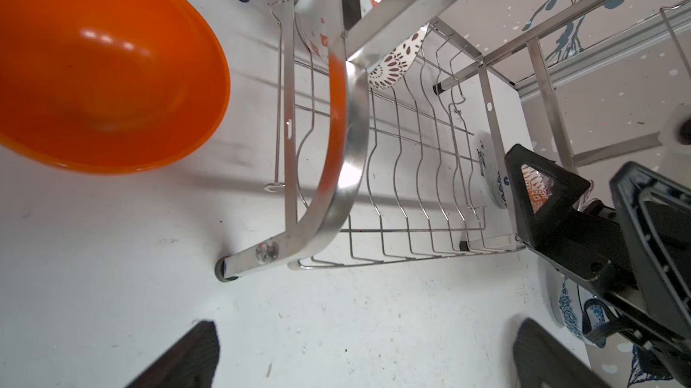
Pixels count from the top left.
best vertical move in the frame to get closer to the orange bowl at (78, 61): up
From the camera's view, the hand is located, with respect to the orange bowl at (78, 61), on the right.
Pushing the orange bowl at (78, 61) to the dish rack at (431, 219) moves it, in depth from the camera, farther
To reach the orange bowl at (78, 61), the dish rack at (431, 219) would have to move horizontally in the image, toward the left.
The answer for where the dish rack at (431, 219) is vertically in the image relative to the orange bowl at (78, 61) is down.
